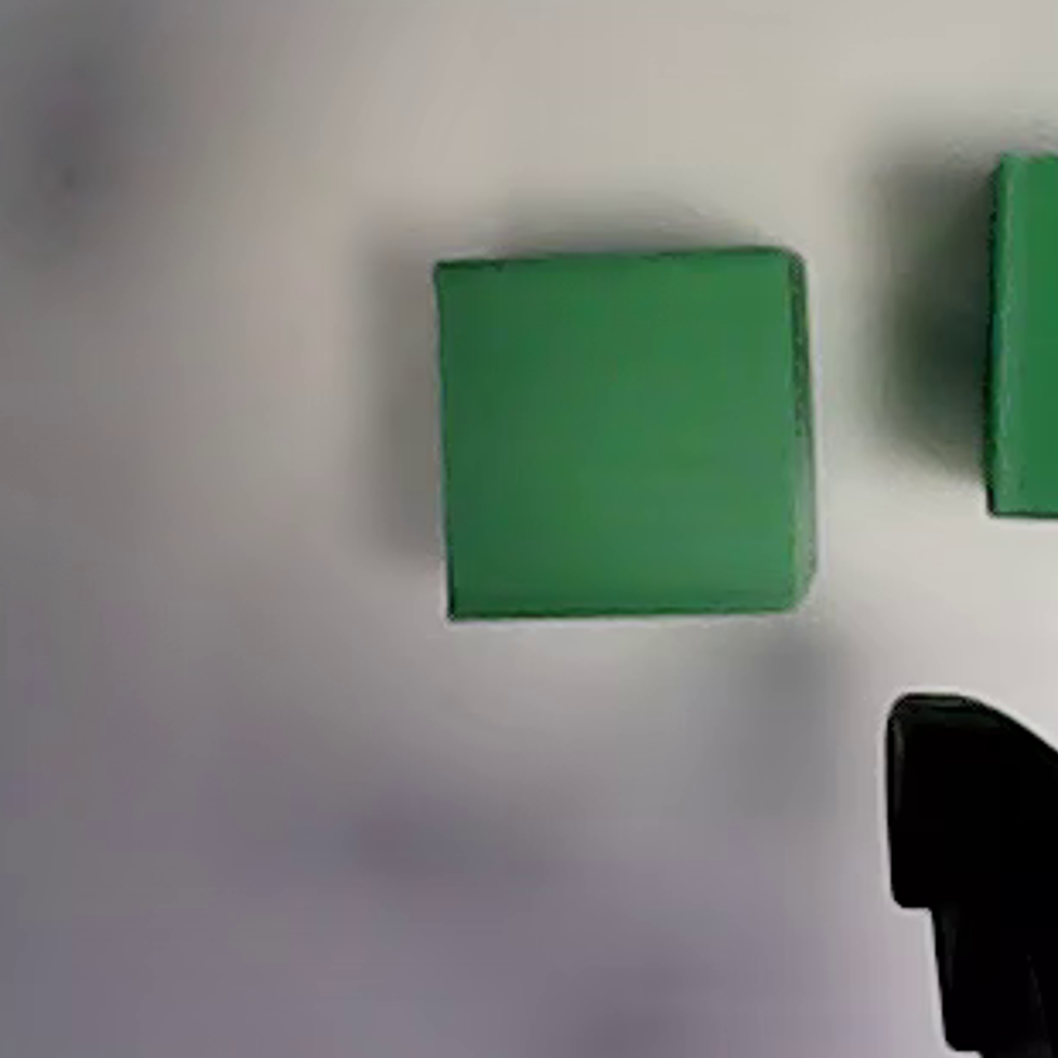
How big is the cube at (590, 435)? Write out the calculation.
Real span ≈ 2.1 cm
Endpoints: (445, 440), (810, 428)
Apparent span = sqrt((810 - 445)^2 + (440 - 428)^2) = 365 px
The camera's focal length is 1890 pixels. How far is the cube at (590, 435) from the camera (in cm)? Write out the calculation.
Distance = focal length * real span / apparent span = 1890 * 2.1 / 365 = 10.9 cm
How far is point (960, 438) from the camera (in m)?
0.123
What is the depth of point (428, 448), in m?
0.127
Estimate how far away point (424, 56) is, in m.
0.127
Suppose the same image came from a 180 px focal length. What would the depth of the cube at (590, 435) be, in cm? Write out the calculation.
Distance = focal length * real span / apparent span = 180 * 2.1 / 365 = 1.0 cm
